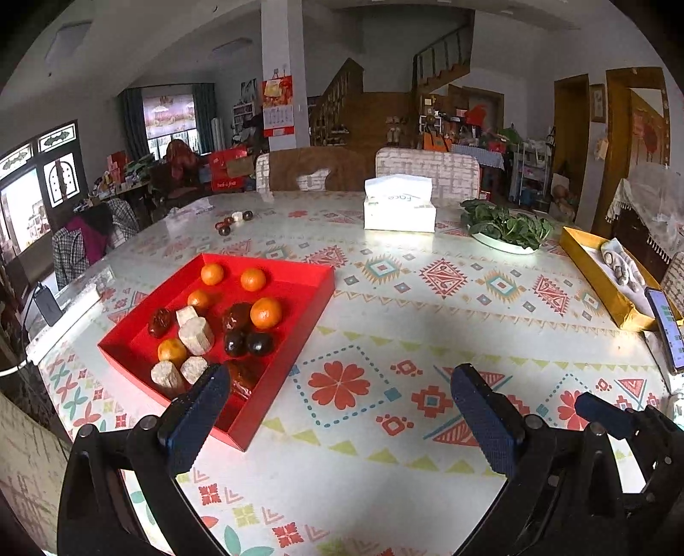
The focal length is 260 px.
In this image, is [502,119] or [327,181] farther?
[502,119]

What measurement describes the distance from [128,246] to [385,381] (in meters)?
0.777

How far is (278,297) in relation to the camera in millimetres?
336

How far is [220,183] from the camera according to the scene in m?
2.551

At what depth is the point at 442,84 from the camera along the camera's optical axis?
10.758 ft

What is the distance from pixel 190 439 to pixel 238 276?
13.41 inches

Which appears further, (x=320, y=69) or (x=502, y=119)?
(x=320, y=69)

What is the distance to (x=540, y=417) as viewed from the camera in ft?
0.201

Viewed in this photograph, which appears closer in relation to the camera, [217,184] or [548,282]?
[548,282]

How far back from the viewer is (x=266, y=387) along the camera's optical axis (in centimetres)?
19.9

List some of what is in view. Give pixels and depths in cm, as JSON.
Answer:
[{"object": "white tissue box", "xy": [400, 208], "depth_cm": 47.1}]

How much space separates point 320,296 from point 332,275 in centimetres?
4.0

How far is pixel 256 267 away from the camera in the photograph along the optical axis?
14.35 inches

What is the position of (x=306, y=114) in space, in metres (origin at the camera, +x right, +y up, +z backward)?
(-0.385, 1.906, -2.415)

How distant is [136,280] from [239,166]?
8.438 ft

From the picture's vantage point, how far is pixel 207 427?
7.6cm

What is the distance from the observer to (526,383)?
0.660 ft

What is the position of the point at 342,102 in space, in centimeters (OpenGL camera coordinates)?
(1.3, 302.4, -349.9)
